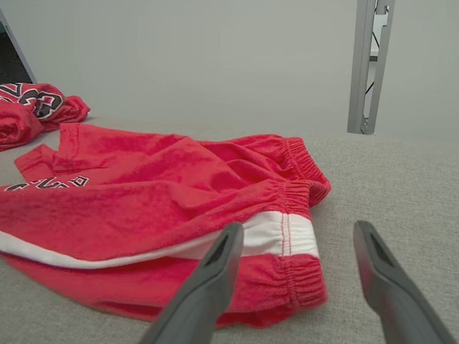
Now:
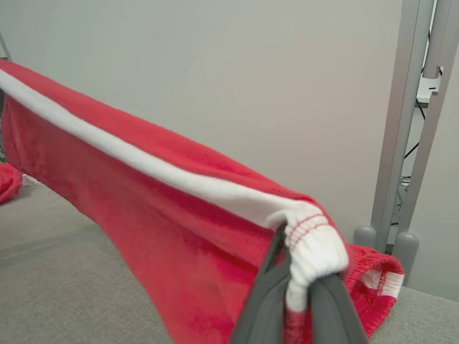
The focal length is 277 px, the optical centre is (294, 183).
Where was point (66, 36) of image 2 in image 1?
out of view
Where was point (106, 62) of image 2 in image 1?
[123, 16]
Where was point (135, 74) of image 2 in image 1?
[152, 24]
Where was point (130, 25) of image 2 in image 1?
out of view
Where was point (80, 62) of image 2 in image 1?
[95, 20]
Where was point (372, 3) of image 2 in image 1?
out of view
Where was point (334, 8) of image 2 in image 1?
out of view
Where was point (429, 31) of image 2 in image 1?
out of view
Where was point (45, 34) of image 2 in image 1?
out of view
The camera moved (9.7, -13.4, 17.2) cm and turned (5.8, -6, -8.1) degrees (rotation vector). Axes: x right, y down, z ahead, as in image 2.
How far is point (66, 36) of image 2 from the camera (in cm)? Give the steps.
Match in image 1: out of view, so can't triangulate
Estimated depth ≈ 56.0 cm
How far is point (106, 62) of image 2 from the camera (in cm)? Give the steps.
Match in image 1: (123, 16)
Lens distortion: too large to triangulate
Estimated depth ≈ 55.0 cm
